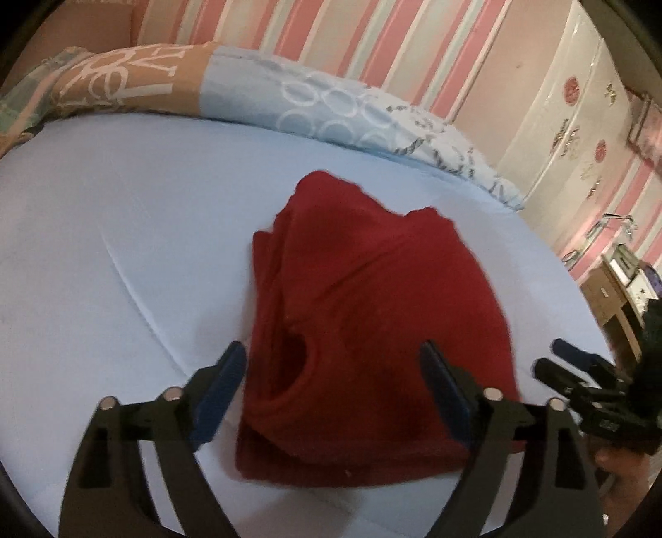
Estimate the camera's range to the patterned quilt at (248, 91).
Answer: 17.3 in
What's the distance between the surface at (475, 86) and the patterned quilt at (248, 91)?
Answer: 63.2 in
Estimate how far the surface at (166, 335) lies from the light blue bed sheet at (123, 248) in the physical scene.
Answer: 4.3 in
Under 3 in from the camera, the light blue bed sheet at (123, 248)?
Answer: No
